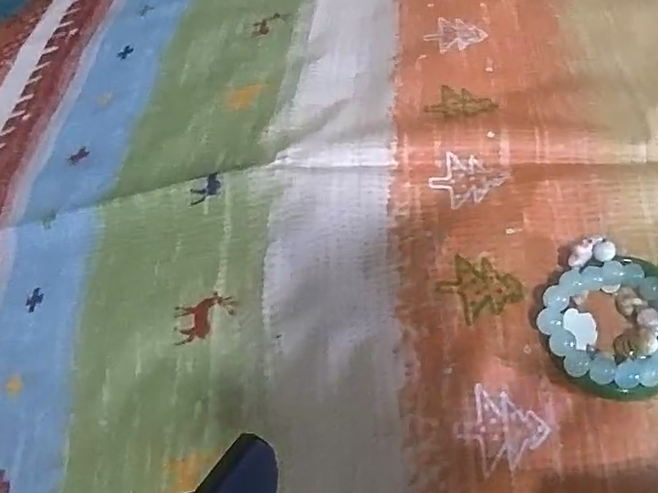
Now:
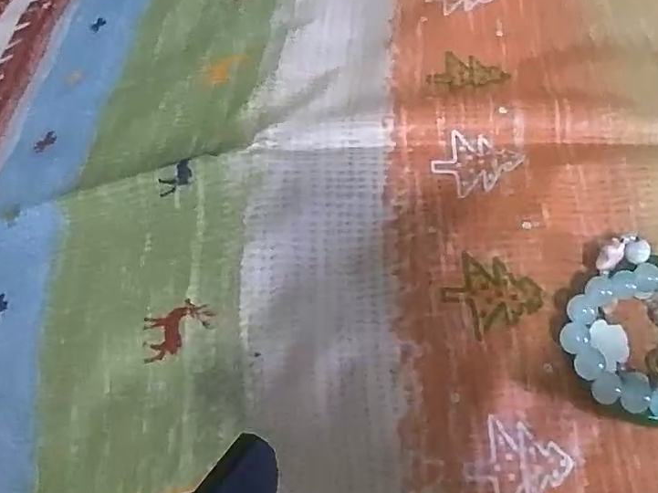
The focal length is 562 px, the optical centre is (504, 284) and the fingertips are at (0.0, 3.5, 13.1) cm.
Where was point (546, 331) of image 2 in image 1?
[526, 319]
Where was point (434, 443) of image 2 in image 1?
[429, 407]
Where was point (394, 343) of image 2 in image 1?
[397, 328]
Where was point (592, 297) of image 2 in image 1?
[565, 287]
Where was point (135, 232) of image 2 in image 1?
[167, 235]
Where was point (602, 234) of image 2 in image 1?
[575, 238]
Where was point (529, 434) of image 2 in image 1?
[511, 402]
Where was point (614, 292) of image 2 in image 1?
[584, 284]
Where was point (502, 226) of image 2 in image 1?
[490, 232]
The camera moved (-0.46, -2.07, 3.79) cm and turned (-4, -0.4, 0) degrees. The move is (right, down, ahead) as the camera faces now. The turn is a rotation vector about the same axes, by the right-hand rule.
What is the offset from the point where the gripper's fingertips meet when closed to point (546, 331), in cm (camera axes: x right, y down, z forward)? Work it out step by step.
In image 1: (526, 319)
Lens distortion: small
With the camera's turn undone = (526, 319) rotated by (4, 0.4, 0) degrees = (530, 280)
Parallax in y = 280 - 331 = -51 px
Pixels from centre = 280 - 284 = -4 px
Depth = (focal length * move down - pixels from centre * move ahead) / parallax = (562 * (-2.07) - (-4) * 3.79) / (-51) = (-1163.34 - (-15.16)) / (-51) = -1148.18 / (-51) = 22.5 cm
Right of the camera = (x - centre x) * depth / focal length = (546 - 504) * 22.5 / 562 = 1.7 cm
Down from the camera = (y - centre y) * depth / focal length = (331 - 284) * 22.5 / 562 = 1.9 cm
From the fingertips = (right, down, depth) - fingertips = (1.7, 1.9, 22.5) - (0.0, 3.5, 13.1) = (1.7, -1.6, 9.4) cm
Would the fingertips close on that exact spot? no
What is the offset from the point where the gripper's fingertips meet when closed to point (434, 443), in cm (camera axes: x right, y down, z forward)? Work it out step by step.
In image 1: (429, 407)
Lens distortion: small
With the camera's turn undone = (429, 407) rotated by (4, 0.4, 0) degrees = (434, 366)
Parallax in y = 366 - 443 = -77 px
Pixels from centre = 366 - 284 = 82 px
Depth = (focal length * move down - pixels from centre * move ahead) / parallax = (562 * (-2.07) - 82 * 3.79) / (-77) = (-1163.34 - 310.78) / (-77) = -1474.12 / (-77) = 19.1 cm
Right of the camera ~ -2.5 cm
Down from the camera ~ 5.6 cm
From the fingertips = (right, down, depth) - fingertips = (-2.5, 5.6, 19.1) - (0.0, 3.5, 13.1) = (-2.5, 2.1, 6.0) cm
Would the fingertips close on that exact spot? no
